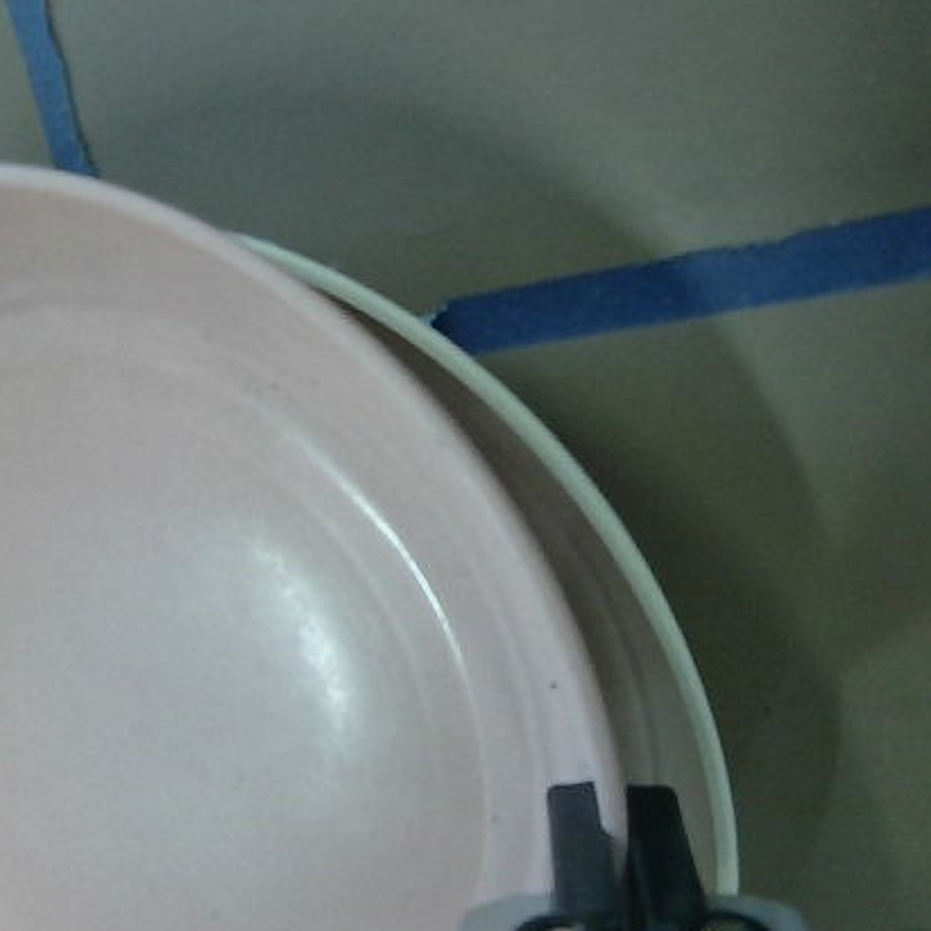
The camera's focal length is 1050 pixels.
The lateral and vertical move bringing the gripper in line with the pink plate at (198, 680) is 0.068 m to the left and 0.021 m up.
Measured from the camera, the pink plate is 0.177 m away.
